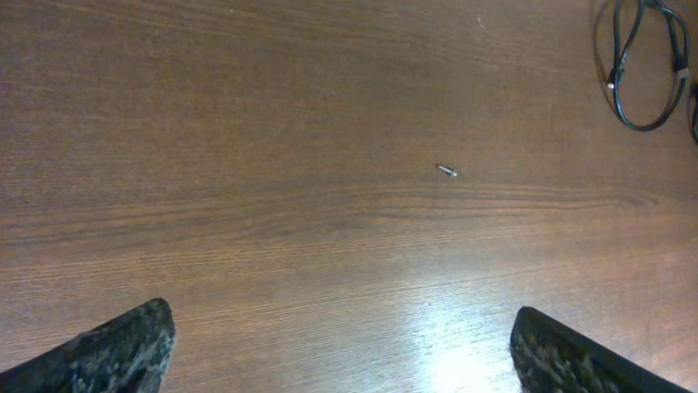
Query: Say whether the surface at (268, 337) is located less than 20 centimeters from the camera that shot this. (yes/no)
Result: No
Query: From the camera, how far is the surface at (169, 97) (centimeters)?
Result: 27.4 centimeters
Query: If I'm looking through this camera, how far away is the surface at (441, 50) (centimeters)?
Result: 38.0 centimeters
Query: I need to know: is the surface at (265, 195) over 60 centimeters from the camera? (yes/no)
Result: No
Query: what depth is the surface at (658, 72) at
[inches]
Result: 21.5 inches
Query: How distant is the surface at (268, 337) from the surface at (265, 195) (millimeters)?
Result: 119 millimeters
